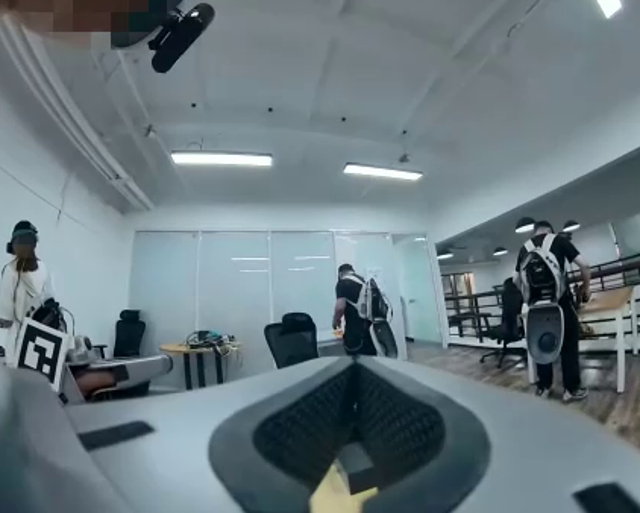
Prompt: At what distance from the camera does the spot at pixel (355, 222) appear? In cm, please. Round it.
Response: 398 centimeters.

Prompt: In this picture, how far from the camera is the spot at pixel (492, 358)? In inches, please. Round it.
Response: 100 inches.

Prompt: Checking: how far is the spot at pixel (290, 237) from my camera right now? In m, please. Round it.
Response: 3.69 meters.

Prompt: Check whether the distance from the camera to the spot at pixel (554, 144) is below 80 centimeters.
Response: No.

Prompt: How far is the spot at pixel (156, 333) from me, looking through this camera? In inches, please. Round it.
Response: 118 inches.

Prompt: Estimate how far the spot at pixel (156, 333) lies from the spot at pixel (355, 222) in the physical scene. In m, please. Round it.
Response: 3.60 meters.

